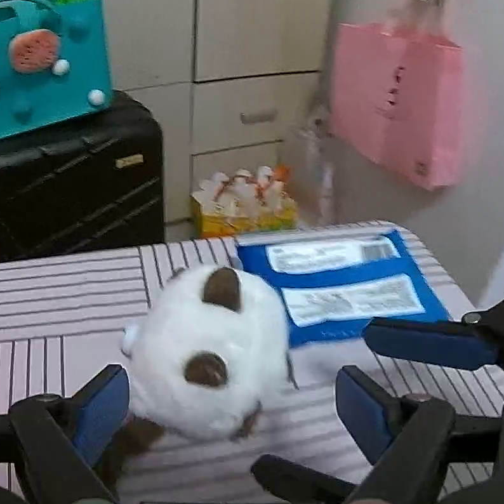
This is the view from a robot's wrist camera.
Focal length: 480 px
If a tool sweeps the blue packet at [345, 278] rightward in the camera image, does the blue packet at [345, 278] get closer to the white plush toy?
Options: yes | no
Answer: no
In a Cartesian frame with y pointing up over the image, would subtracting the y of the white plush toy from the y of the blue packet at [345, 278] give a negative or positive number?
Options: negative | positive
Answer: positive
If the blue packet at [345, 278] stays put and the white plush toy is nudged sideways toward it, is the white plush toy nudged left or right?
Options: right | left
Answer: right
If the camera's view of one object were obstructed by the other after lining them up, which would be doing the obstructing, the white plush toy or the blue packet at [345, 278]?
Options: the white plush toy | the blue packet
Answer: the white plush toy
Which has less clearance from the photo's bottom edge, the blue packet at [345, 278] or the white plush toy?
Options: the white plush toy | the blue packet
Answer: the white plush toy
